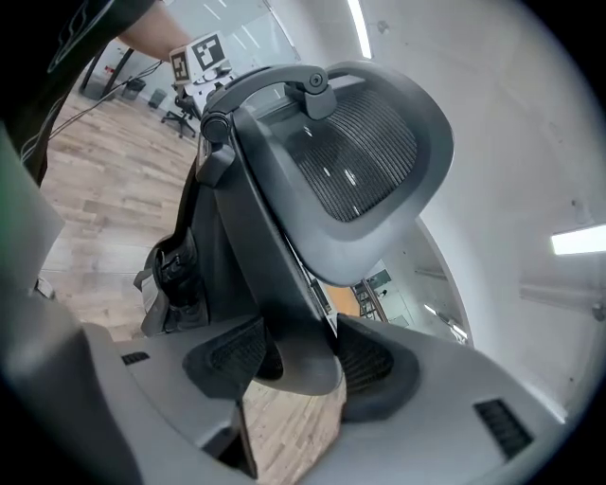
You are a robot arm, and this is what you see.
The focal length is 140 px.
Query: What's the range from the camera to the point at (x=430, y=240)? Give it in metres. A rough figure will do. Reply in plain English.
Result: Its depth is about 1.9 m.
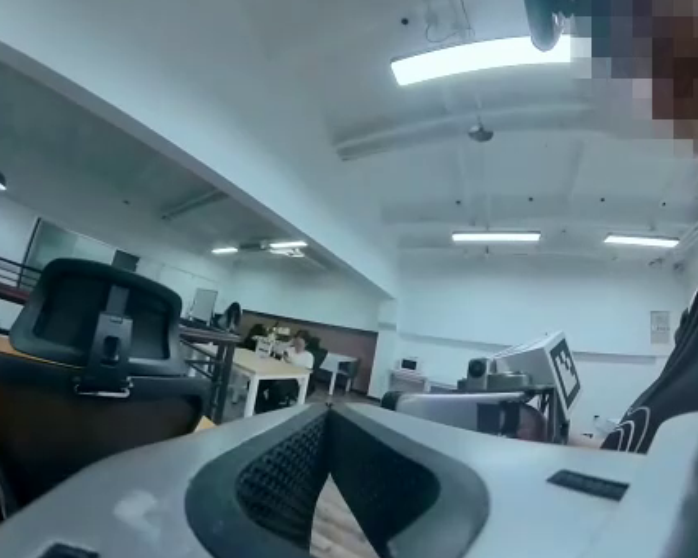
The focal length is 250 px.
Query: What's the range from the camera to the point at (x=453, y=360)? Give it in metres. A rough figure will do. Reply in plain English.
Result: Its depth is about 4.9 m.
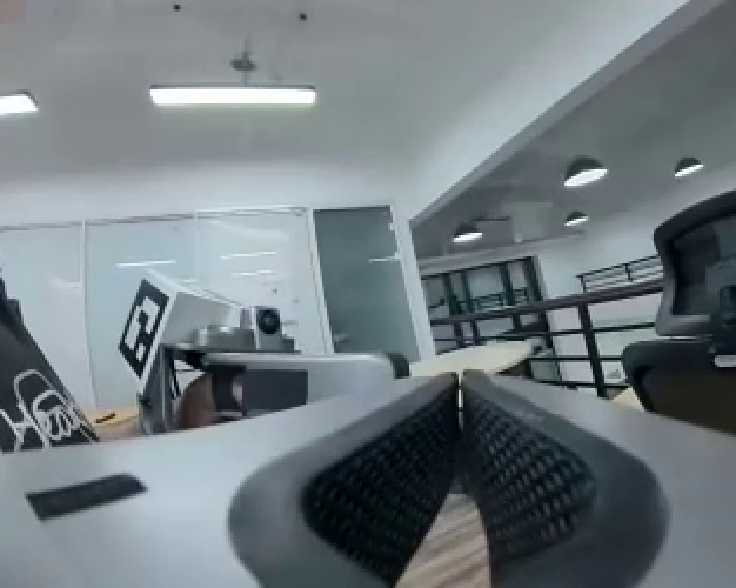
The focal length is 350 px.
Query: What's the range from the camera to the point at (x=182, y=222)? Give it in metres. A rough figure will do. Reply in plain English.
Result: Its depth is about 3.9 m.
